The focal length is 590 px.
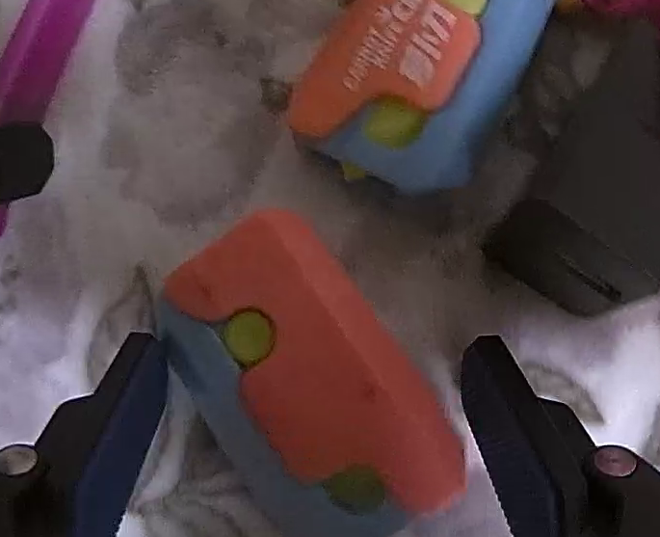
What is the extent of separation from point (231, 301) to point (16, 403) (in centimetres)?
6.9

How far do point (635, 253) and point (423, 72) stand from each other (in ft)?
0.19

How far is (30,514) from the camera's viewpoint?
6.6cm

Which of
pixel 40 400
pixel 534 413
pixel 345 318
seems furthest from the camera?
pixel 40 400

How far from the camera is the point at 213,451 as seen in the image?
0.424 feet

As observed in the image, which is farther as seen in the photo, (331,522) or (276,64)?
(276,64)

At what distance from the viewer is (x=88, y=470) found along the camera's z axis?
0.242 ft

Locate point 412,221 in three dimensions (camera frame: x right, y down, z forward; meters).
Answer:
(0.019, -0.011, 0.134)

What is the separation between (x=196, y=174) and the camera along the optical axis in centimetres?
13.9

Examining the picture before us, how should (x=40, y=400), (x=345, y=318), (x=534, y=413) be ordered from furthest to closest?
(x=40, y=400), (x=345, y=318), (x=534, y=413)

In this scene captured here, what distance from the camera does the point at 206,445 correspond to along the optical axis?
12.9cm

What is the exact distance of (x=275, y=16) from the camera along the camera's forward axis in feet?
0.47

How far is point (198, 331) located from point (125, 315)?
0.03 metres

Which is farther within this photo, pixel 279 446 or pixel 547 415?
pixel 279 446

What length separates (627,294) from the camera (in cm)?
10.1

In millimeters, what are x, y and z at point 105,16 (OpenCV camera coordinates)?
(-64, -70, 148)

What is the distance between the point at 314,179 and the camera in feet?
0.45

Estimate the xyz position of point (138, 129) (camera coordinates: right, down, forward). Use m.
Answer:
(-0.049, -0.034, 0.142)

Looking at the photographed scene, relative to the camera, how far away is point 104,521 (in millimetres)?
76

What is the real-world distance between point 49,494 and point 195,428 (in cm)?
6.2

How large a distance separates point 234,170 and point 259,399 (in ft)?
0.19

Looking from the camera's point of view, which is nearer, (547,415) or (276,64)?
(547,415)

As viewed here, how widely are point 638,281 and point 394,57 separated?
0.219 feet
